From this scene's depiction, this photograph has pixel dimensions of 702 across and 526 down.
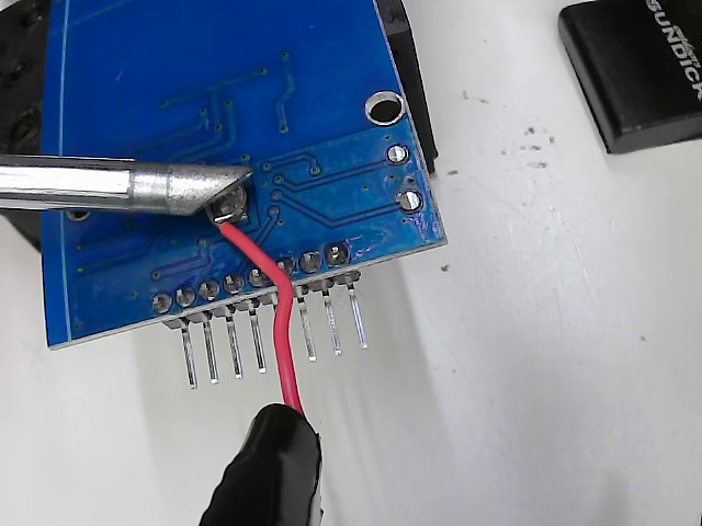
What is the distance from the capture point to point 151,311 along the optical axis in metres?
0.150

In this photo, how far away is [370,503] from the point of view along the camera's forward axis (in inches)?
7.90

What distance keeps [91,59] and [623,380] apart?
0.169 m

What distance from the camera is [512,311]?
0.213m

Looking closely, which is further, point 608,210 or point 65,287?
point 608,210

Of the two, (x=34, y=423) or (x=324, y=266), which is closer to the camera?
(x=324, y=266)

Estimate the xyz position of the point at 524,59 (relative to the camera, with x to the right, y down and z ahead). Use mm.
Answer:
(52, -70, 244)

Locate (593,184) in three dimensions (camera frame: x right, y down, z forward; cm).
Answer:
(6.8, -2.5, 22.3)

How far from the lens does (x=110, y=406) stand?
224 mm

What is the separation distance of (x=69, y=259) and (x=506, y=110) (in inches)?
5.72

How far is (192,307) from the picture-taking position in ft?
0.488

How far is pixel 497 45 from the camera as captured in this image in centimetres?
24.8

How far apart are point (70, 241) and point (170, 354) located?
0.075 meters

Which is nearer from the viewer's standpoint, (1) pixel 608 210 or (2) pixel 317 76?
(2) pixel 317 76

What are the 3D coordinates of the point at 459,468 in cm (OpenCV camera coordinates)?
(2.4, 5.6, 20.0)

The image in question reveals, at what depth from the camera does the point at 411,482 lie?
20.1cm

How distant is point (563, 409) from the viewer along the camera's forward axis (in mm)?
201

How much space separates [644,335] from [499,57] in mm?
106

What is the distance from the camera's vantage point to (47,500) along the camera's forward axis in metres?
0.216

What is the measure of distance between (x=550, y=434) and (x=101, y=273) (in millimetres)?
125
